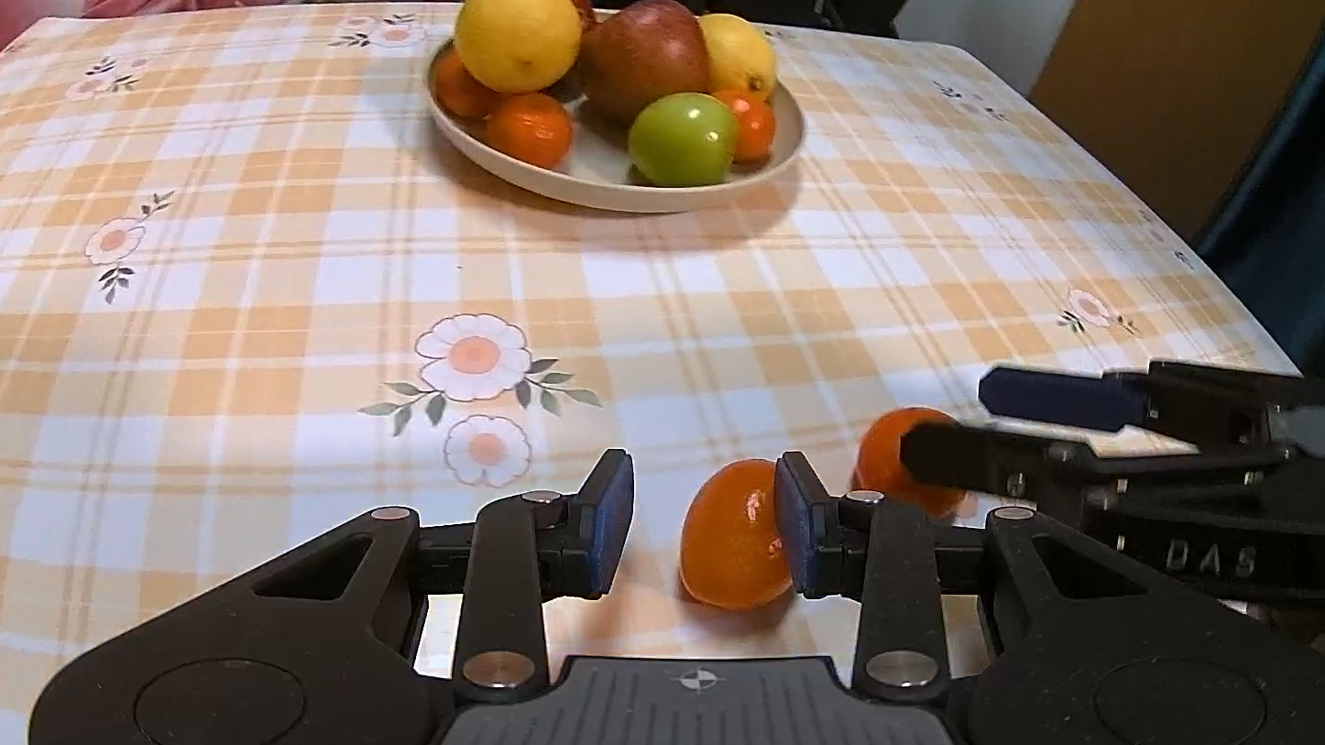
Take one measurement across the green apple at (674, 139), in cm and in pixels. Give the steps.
Physical span ≈ 4.7 cm
Edge pixels: (628, 139), (736, 139)
Span in the image = 736 − 628 = 108 px
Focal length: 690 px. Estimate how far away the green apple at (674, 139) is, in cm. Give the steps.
Depth = focal length × physical span ÷ span in the image = 690 × 4.7 ÷ 108 = 30.0 cm
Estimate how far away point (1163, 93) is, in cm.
70.9
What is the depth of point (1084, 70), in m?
0.760
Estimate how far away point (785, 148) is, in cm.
33.5
